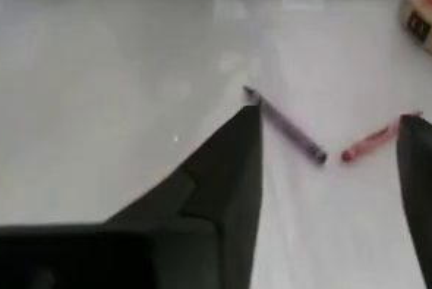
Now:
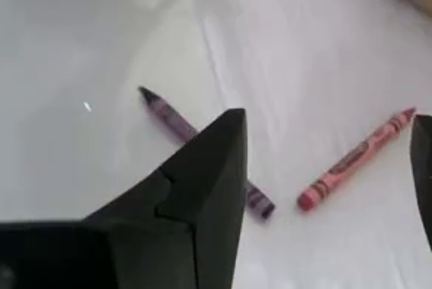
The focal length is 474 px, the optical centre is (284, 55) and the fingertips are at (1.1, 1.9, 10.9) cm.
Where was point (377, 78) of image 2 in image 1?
[392, 94]
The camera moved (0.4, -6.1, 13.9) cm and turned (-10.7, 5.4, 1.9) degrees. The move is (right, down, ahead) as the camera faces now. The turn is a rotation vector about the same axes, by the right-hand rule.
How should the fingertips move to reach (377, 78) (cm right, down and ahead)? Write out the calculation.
Match in image 1: (392, 94)
Lens distortion: small
Corrected for the turn = (392, 94) rotated by (10.7, -5.4, -1.9) degrees = (346, 2)
Parallax in y = 2 - 78 = -76 px
Pixels from centre = 2 - 55 = -53 px
Depth = (focal length × move down - pixels from centre × move ahead) / parallax = (474 × (-6.1) - (-53) × 13.9) / (-76) = (-2891.4 - (-736.7)) / (-76) = -2154.7 / (-76) = 28.4 cm
Right of the camera = (x - centre x) × depth / focal length = (377 - 284) × 28.4 / 474 = 5.6 cm
Down from the camera = (y - centre y) × depth / focal length = (78 - 55) × 28.4 / 474 = 1.4 cm
Offset = (right, down, depth) - fingertips = (5.6, 1.4, 28.4) - (1.1, 1.9, 10.9) = (4.5, -0.5, 17.5) cm
If I closed now, would that point be between the fingertips? no
